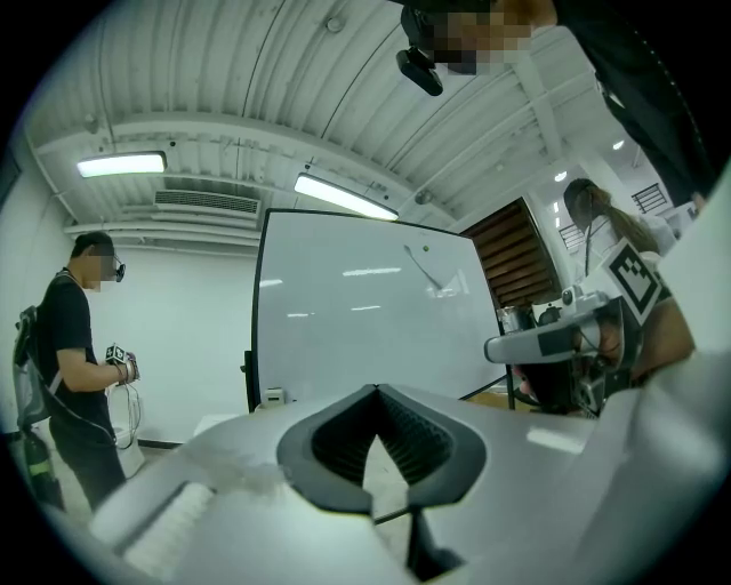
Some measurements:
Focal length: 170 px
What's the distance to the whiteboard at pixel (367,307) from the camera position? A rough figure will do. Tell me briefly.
The depth is 65 cm.
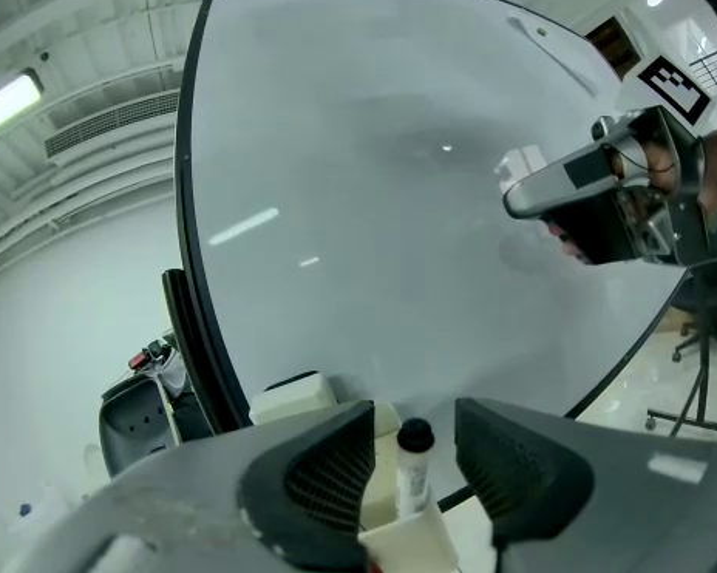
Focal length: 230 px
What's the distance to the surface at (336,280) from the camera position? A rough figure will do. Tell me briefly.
The depth is 21 cm.
